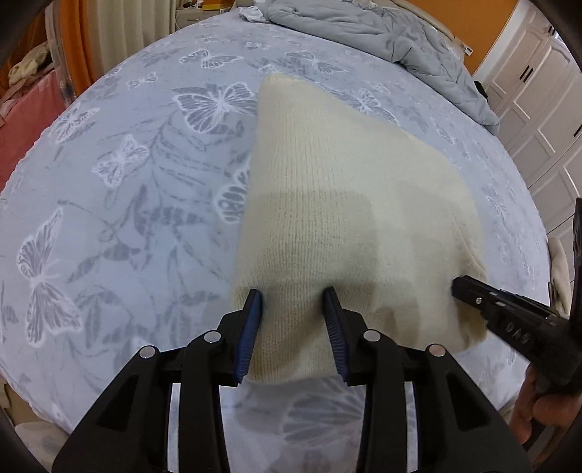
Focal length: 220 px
Let me know the depth of the surface at (190,266). Give it in centimeters.
Answer: ~15.8 centimeters.
What distance is there between the surface at (294,351) and the surface at (125,283)? Give it in centimeters.
Answer: ~13.4 centimeters.
How far back from the lens is the surface at (393,223)? Give it in centimeters.
Answer: ~15.1 centimeters.
How far away does the surface at (294,351) sit from the point where this was shot? Give it in centimeters.
Answer: ~11.6 centimeters.
Which lies at the greater depth: the surface at (108,182) or the surface at (339,384)?
Answer: The surface at (108,182).
